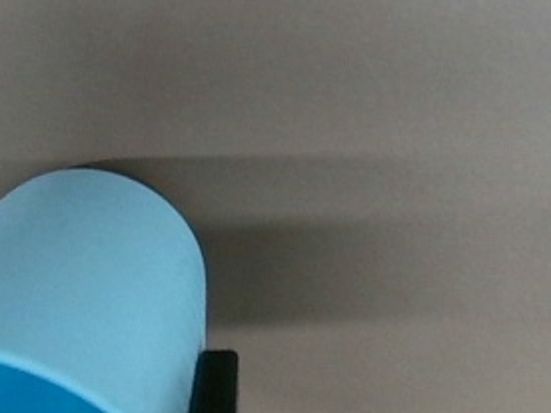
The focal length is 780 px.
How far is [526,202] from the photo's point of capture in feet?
0.626

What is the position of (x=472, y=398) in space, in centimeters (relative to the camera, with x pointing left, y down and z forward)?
(-5.3, 5.1, 21.7)

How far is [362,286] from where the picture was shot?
0.661ft

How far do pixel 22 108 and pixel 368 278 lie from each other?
3.73 inches

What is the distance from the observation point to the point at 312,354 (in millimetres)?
210

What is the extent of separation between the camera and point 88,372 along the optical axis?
116 millimetres

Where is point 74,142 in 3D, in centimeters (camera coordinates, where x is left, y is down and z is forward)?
(4.8, -1.5, 18.3)

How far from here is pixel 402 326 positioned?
0.678 ft

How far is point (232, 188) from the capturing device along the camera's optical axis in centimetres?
18.9

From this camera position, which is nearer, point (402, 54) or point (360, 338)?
point (402, 54)

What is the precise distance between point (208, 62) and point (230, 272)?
0.182 ft

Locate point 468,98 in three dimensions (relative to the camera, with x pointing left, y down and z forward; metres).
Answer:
(-0.044, -0.025, 0.179)

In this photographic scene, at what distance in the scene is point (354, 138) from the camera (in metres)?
0.183

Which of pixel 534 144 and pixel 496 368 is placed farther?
pixel 496 368

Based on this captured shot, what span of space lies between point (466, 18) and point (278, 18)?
4.2 cm

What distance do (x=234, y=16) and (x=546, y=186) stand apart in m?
0.085

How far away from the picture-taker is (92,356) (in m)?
0.119

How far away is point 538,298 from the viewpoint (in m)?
0.203
